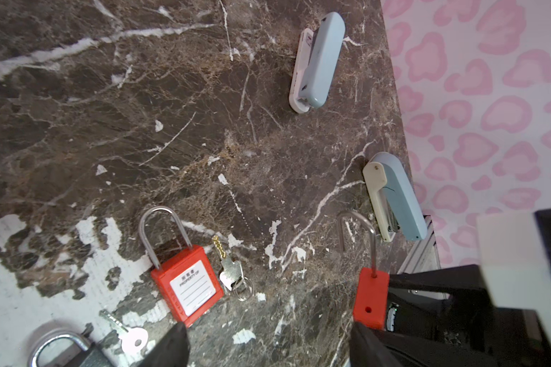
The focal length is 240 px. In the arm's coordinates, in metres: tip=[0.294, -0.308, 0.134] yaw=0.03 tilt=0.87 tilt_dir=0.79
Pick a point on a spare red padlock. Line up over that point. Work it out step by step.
Spare red padlock: pixel (189, 288)
Where the gripper would land: (168, 284)
Error right in the image ≈ 0.016 m
Error up in the image ≈ -0.005 m
Image right, in the arm's axes = (cos(yaw), sin(yaw)) = (cos(0.03), sin(0.03)) = (1.000, 0.030)
Image up, in the arm's axes = (-sin(yaw), cos(yaw)) = (-0.030, 1.000)
Move = error right × image right + error up × image up = 0.016 × (1.000, 0.030) + (-0.005) × (-0.030, 1.000) = (0.016, -0.005) m
Goal = tip + move = (0.294, -0.308) + (0.016, -0.005) = (0.310, -0.313) m
Length of the move = √(0.016² + (-0.005)²) = 0.017 m
Lined up to begin with (within 0.02 m)? 0.017 < 0.02, so yes
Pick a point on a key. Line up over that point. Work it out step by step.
Key: pixel (230, 270)
Where the gripper would land: (168, 284)
Error right in the image ≈ 0.063 m
Error up in the image ≈ -0.001 m
Image right, in the arm's axes = (cos(yaw), sin(yaw)) = (cos(0.03), sin(0.03)) = (1.000, 0.030)
Image up, in the arm's axes = (-sin(yaw), cos(yaw)) = (-0.030, 1.000)
Move = error right × image right + error up × image up = 0.063 × (1.000, 0.030) + (-0.001) × (-0.030, 1.000) = (0.063, 0.001) m
Goal = tip + move = (0.294, -0.308) + (0.063, 0.001) = (0.357, -0.307) m
Length of the move = √(0.063² + 0.001²) = 0.063 m
Lined up to begin with (within 0.02 m)? 0.063 ≥ 0.02, so no
